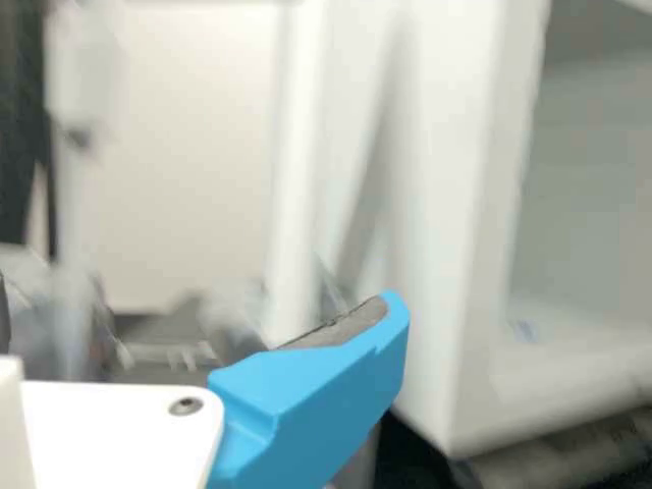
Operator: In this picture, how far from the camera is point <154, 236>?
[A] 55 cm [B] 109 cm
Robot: B
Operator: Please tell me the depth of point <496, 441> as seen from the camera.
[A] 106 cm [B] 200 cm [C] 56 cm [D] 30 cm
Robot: D
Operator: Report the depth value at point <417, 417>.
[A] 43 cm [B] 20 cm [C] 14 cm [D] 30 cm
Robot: D
